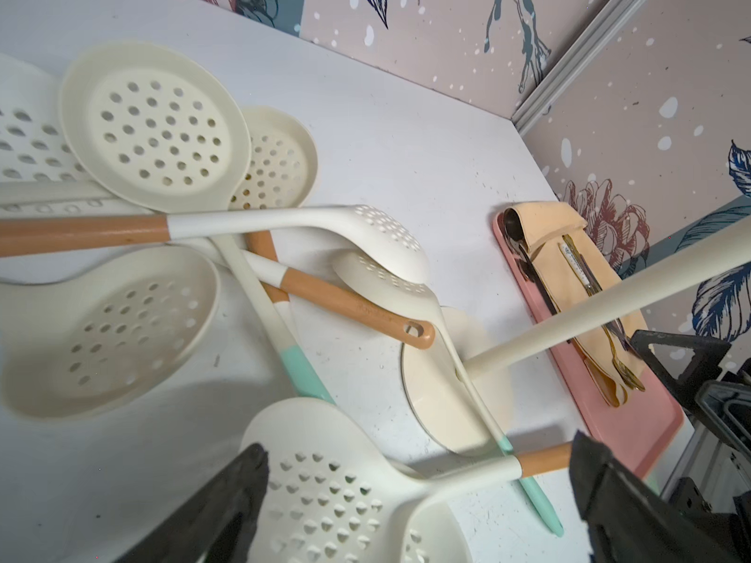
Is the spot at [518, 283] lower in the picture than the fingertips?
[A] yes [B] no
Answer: B
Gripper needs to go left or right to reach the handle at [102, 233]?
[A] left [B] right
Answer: A
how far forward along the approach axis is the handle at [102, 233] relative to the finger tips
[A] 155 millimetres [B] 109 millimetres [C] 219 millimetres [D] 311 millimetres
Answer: B
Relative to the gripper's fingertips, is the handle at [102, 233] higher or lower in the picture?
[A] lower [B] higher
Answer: B
